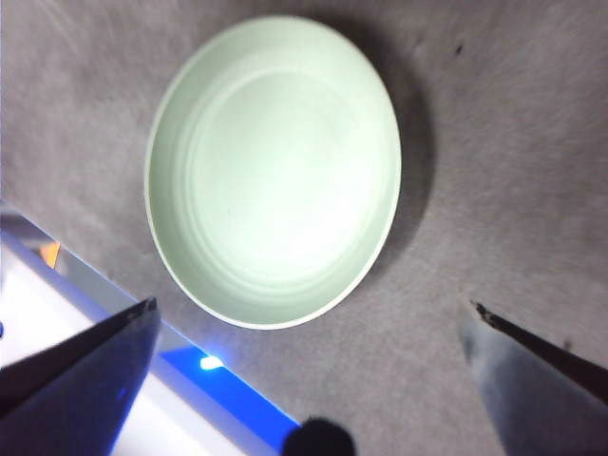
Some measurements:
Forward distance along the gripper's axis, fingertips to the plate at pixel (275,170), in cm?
16.7 cm
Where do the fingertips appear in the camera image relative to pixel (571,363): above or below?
above
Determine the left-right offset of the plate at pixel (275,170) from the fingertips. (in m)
left by 0.024 m
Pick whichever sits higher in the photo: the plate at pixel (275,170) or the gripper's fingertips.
the plate at pixel (275,170)
